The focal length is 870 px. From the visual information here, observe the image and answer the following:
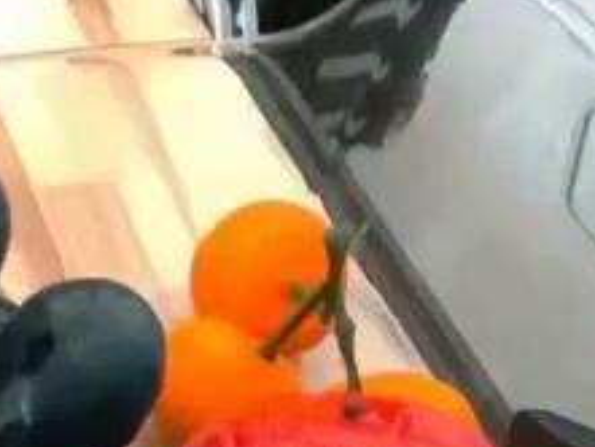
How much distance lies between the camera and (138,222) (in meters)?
0.28

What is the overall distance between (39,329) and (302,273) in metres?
0.14

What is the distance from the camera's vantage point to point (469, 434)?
0.17 m

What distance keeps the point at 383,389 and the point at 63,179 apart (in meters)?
0.13

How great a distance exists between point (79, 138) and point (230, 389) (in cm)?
12.9

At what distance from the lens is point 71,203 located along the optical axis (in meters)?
0.28

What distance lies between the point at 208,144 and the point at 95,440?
0.773ft

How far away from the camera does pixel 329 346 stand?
0.25 meters

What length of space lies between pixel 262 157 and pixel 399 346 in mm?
87

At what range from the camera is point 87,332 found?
89 millimetres

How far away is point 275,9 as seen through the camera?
50.6 centimetres

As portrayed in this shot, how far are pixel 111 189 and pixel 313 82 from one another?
0.11m

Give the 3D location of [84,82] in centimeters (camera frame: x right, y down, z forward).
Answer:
(-7.9, -5.2, 31.9)

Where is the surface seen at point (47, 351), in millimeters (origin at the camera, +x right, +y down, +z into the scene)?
(-26, 13, 86)

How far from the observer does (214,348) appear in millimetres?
211

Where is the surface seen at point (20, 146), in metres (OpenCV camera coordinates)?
(-0.094, -0.026, 0.286)

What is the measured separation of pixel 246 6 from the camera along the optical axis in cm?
37.4

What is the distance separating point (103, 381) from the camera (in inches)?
3.46
